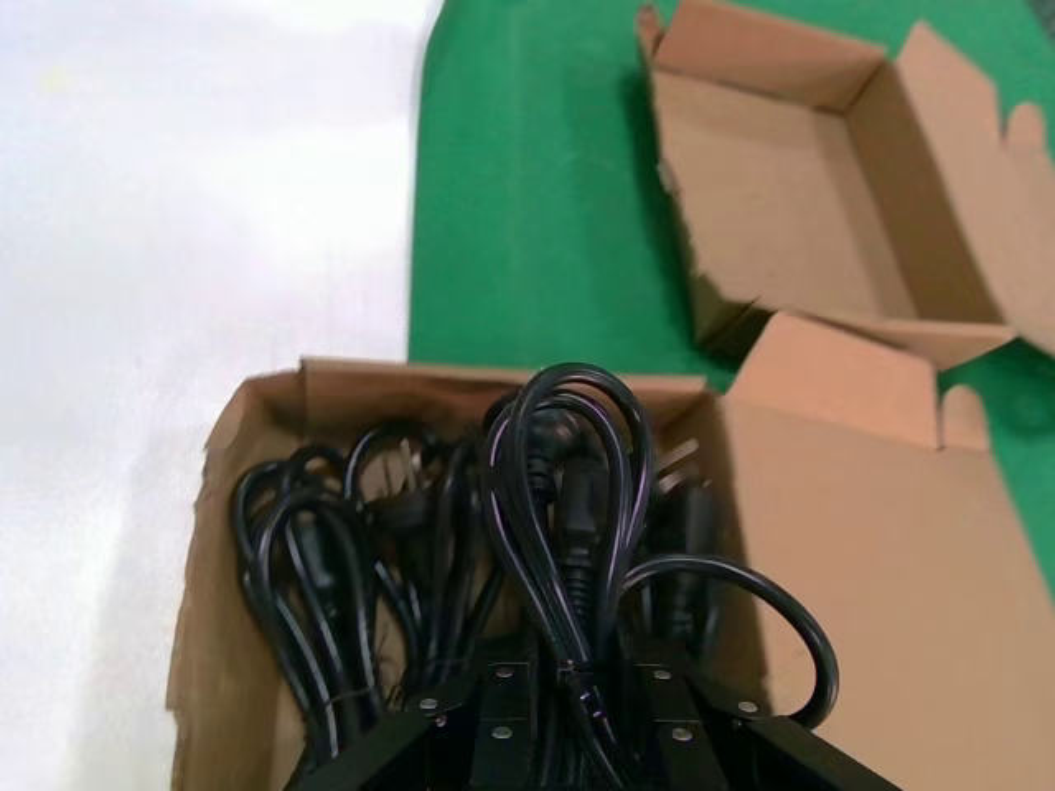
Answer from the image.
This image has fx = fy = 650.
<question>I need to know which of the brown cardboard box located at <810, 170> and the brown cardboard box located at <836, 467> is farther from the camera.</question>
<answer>Probably the brown cardboard box located at <810, 170>.</answer>
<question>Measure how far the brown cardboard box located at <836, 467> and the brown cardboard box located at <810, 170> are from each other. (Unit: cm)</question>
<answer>My estimate is 26.3 cm.</answer>
